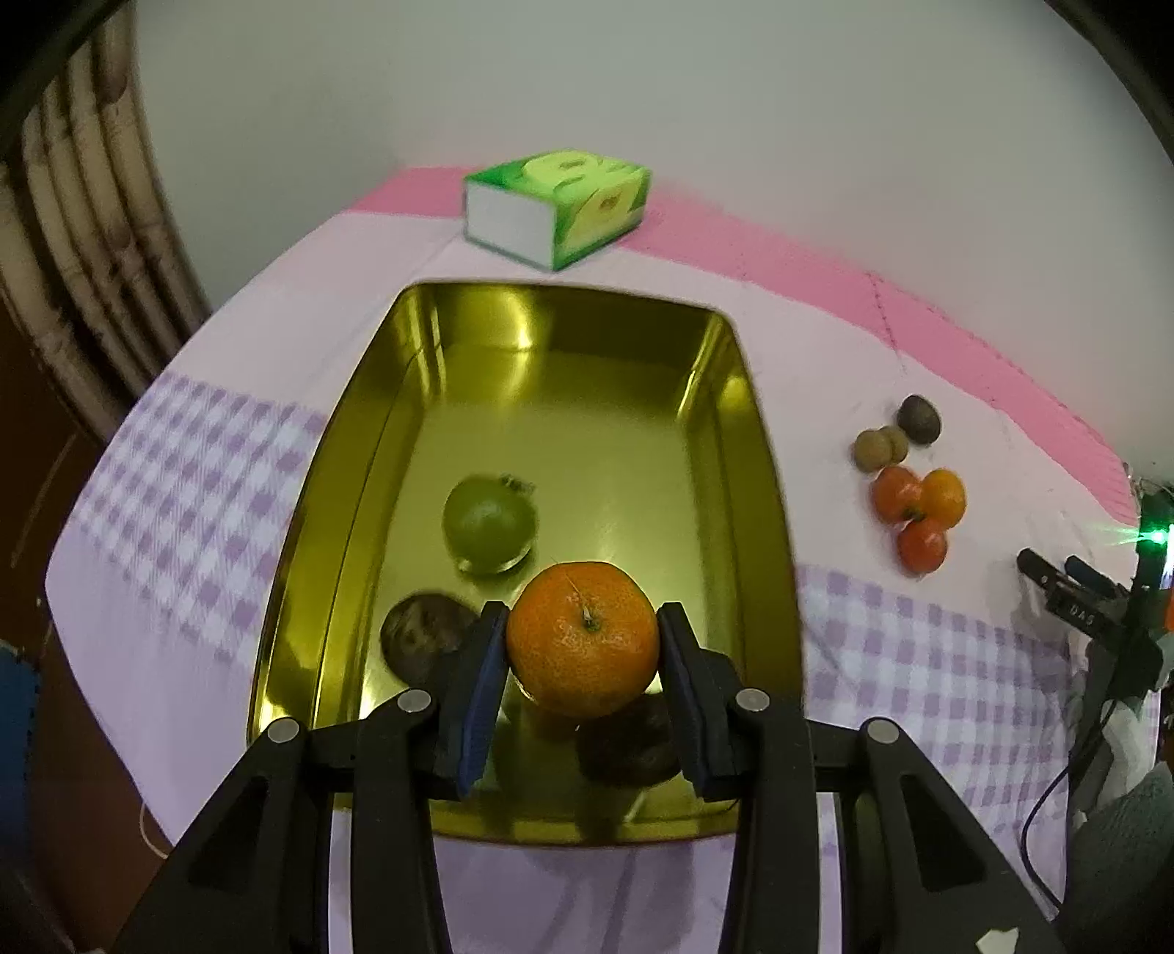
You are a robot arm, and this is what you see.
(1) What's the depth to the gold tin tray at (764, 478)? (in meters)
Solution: 0.172 m
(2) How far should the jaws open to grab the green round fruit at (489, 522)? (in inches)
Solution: 1.4 in
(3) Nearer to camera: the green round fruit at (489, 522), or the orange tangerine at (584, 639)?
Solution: the orange tangerine
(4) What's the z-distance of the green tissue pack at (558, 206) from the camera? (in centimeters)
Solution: 25.8 cm
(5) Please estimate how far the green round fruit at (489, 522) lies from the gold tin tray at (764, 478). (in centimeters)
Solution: 10.9 cm
